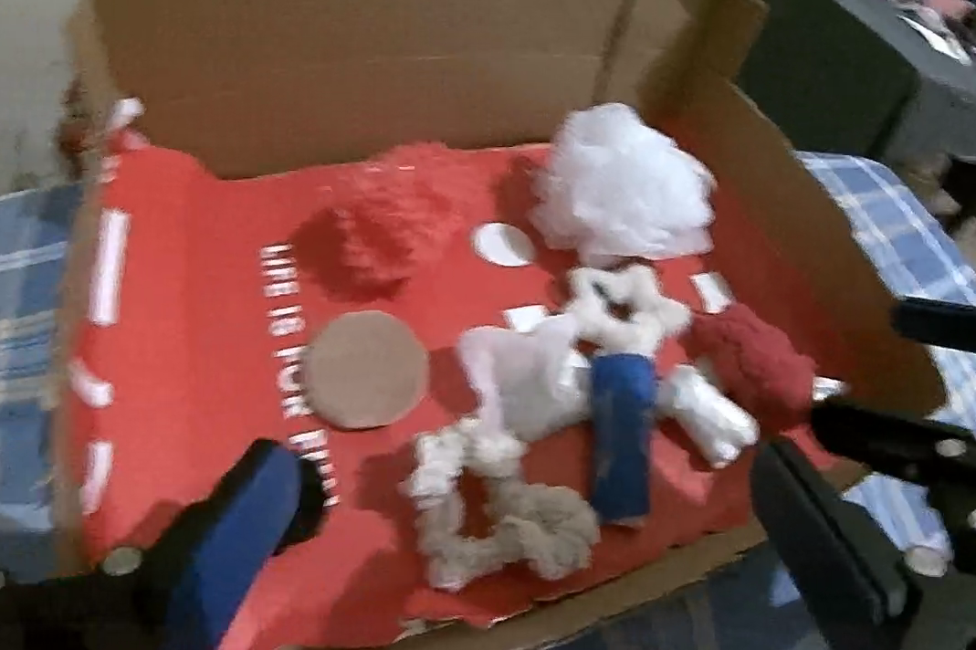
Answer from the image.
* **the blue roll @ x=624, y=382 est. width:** 2.4 centimeters
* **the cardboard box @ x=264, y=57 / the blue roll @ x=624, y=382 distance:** 23.2 centimeters
